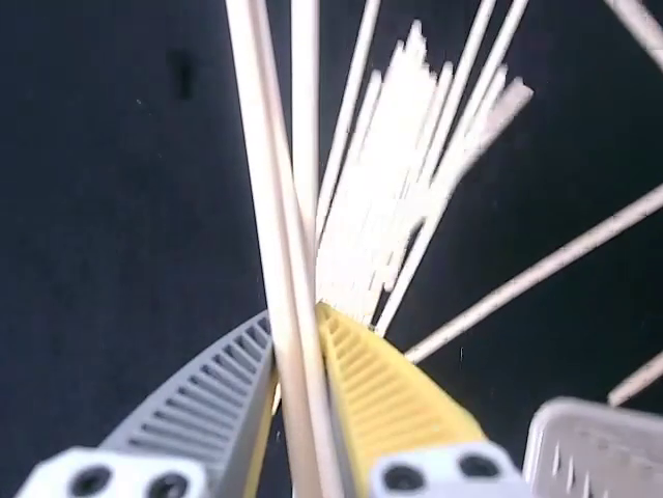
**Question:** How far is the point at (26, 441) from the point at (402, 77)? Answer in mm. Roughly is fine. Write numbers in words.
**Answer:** Three hundred five millimetres

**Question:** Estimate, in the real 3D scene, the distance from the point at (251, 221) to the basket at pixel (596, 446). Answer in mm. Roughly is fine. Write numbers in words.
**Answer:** Two hundred seventeen millimetres

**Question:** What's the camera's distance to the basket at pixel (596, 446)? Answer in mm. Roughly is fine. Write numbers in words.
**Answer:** Two hundred forty millimetres

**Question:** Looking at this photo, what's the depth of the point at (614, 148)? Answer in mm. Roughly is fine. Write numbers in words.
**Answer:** Two hundred fifty-five millimetres

